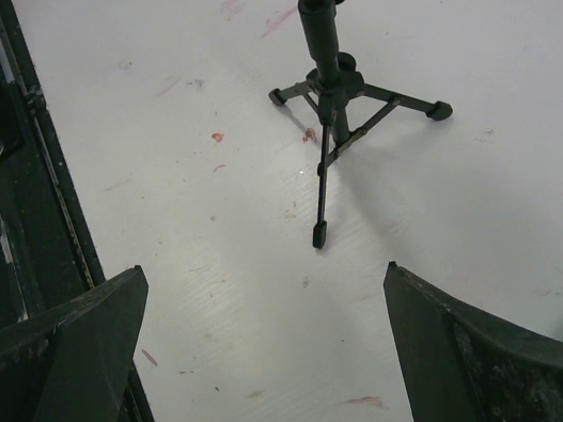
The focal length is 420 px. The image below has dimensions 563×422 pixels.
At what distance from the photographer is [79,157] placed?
0.454 m

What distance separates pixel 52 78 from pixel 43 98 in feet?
0.094

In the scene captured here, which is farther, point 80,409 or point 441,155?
point 441,155

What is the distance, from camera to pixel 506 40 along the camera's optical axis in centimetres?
37.7

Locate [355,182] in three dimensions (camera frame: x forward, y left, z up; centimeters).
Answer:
(36.3, -6.3, 2.5)

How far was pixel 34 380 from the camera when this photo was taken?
0.081 m

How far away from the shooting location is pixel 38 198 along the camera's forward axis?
447mm

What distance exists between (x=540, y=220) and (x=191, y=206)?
0.291 m

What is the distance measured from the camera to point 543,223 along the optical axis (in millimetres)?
312

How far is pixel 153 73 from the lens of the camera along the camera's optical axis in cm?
47.3

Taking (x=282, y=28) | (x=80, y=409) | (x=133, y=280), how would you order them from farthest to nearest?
(x=282, y=28) → (x=133, y=280) → (x=80, y=409)

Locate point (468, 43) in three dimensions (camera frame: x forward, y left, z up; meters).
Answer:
(0.386, -0.172, 0.154)

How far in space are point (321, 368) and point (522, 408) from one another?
26.3 cm

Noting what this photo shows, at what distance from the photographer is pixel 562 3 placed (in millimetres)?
377

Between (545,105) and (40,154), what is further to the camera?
(40,154)

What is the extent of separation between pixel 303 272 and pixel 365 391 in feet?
0.332

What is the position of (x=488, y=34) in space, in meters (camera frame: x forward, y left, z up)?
(0.384, -0.190, 0.161)

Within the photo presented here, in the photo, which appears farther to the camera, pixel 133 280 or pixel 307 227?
pixel 307 227

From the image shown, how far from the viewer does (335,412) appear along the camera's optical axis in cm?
29.9

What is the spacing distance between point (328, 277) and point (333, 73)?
0.156 meters

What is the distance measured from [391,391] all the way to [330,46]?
23.7cm

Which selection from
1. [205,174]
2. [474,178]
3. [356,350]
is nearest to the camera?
[356,350]

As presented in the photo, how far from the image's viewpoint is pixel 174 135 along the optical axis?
433mm
